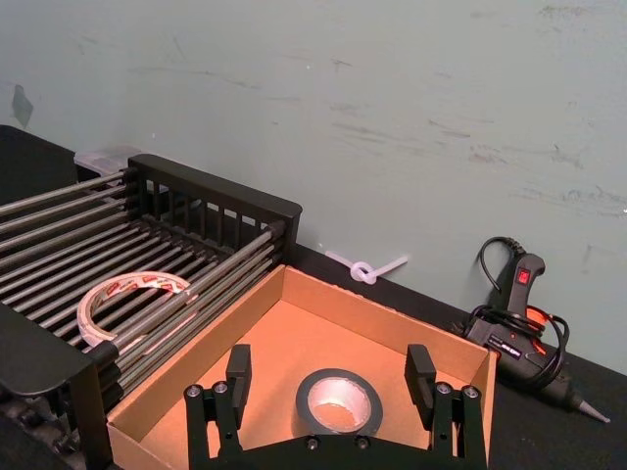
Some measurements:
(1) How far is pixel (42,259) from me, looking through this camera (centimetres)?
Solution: Around 36.6 centimeters.
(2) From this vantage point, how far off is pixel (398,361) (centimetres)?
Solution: 34.1 centimeters or so.
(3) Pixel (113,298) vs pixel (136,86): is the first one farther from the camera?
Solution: Nope
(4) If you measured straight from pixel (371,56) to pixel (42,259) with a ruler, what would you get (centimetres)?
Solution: 37.2 centimeters or so.
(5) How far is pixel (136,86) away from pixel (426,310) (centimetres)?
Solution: Around 49.3 centimeters.
